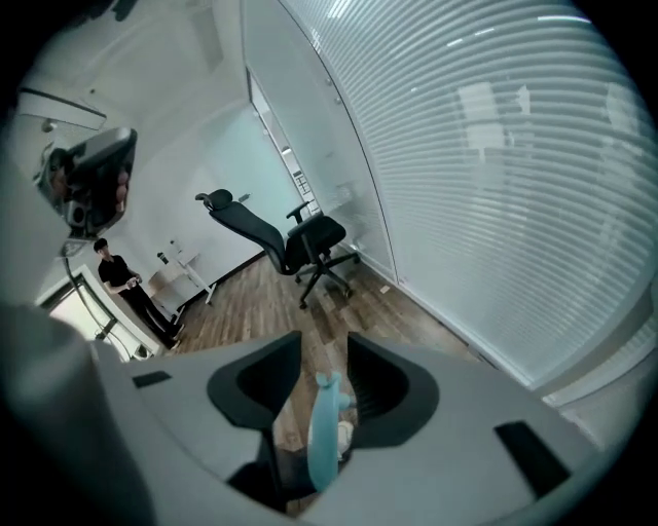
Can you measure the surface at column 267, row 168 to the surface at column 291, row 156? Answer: ~0.42 m
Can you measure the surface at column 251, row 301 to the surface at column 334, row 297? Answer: ~1.02 m
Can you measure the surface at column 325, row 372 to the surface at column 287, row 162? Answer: ~2.66 m
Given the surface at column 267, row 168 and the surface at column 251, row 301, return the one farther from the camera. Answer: the surface at column 267, row 168
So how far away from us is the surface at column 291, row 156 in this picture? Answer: ~2.15 m
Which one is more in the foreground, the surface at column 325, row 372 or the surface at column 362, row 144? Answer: the surface at column 362, row 144
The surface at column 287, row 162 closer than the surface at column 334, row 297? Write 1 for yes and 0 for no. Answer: 0
